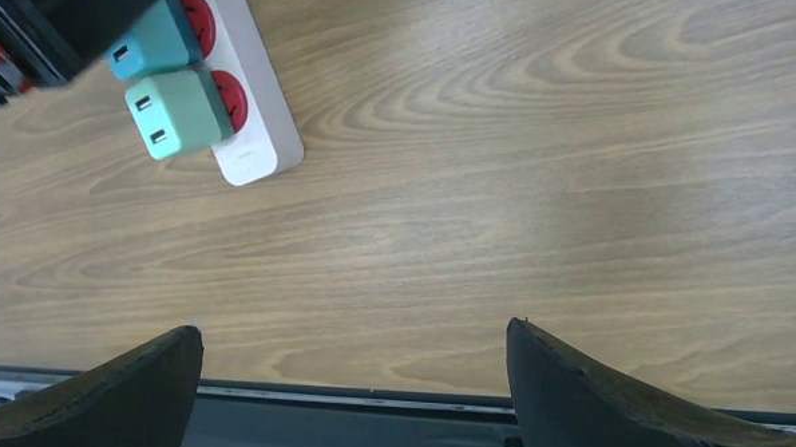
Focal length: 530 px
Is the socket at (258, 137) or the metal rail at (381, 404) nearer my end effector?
The socket.
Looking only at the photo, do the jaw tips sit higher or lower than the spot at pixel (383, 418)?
Higher.
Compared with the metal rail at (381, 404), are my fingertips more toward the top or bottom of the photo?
Top.
